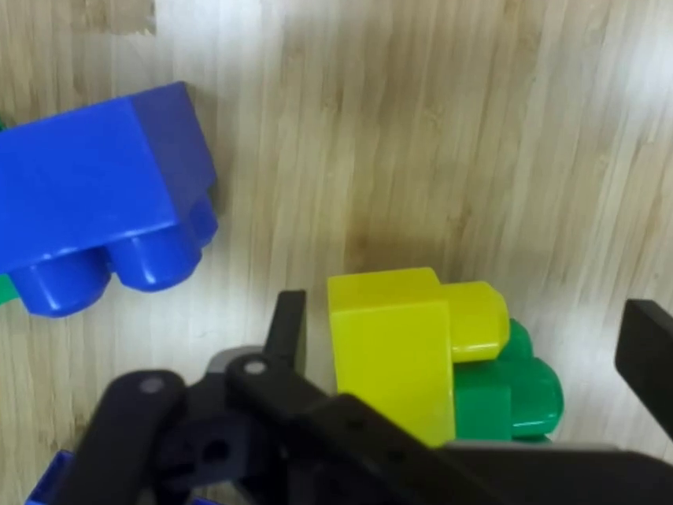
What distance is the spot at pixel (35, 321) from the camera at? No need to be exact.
24 centimetres
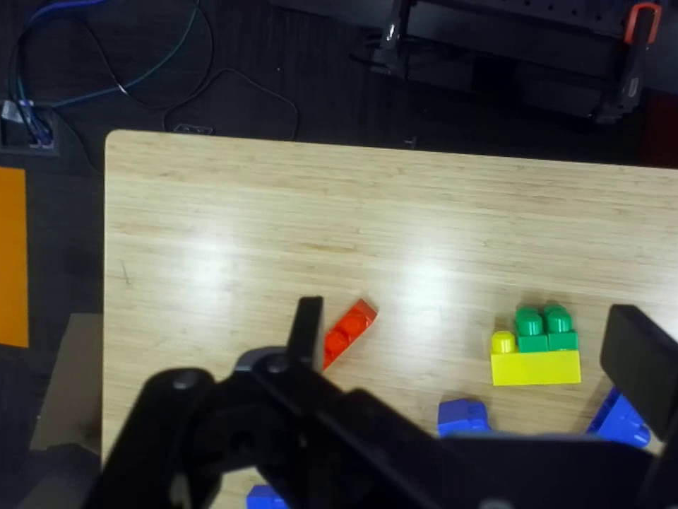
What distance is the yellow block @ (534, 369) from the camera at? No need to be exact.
56 centimetres
